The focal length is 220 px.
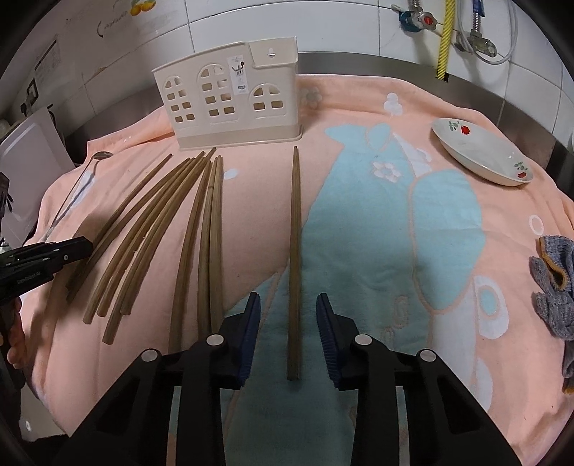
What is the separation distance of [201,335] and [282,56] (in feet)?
1.058

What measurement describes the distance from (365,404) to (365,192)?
0.590ft

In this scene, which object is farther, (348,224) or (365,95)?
(365,95)

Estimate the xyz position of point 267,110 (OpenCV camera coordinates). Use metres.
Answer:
(-0.024, -0.164, 0.237)

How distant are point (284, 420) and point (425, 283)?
123 millimetres

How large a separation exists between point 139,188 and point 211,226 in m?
0.160

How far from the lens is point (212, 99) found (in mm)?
224

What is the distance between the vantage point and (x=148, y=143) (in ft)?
1.106

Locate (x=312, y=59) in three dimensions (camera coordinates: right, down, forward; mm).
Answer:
(42, -300, 265)

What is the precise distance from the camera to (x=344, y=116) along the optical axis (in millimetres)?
314

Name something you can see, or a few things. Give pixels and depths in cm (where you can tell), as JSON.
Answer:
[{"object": "holder", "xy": [229, 100], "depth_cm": 22.6}, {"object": "lone chopstick", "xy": [295, 233], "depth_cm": 16.7}, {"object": "white board", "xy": [32, 161]}, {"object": "white flowered plate", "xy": [481, 154]}, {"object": "grey knitted cloth", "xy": [556, 287]}]

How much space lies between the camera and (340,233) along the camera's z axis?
16.4 centimetres

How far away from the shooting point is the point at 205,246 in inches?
6.48

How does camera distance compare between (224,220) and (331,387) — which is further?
(224,220)

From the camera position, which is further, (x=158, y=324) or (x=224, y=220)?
(x=224, y=220)

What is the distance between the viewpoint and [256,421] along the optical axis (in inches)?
3.53

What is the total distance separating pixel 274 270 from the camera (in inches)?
5.89

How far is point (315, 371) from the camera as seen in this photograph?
0.346 feet
